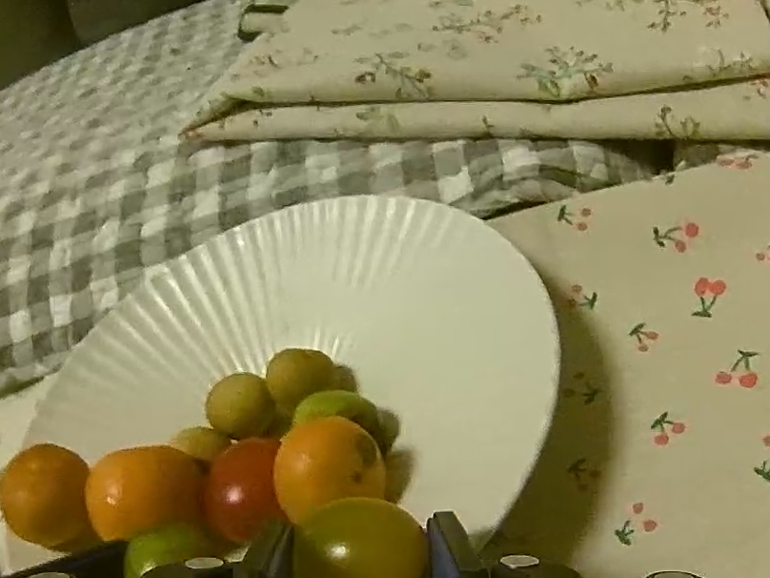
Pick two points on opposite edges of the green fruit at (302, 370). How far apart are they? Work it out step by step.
True span ≈ 2.5 cm
Edges: (270, 392), (326, 355)
Apparent span = √((326 - 270)² + (392 - 355)²) = 67 px
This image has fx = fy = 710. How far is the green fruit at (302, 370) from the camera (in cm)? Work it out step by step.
Distance from the camera = focal length × true span / apparent span = 710 × 2.5 / 67 = 26.5 cm
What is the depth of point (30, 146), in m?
0.500
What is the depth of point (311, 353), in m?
0.265
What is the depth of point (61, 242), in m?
0.369
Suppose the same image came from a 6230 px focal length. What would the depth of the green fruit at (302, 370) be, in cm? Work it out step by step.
Distance from the camera = focal length × true span / apparent span = 6230 × 2.5 / 67 = 232.5 cm
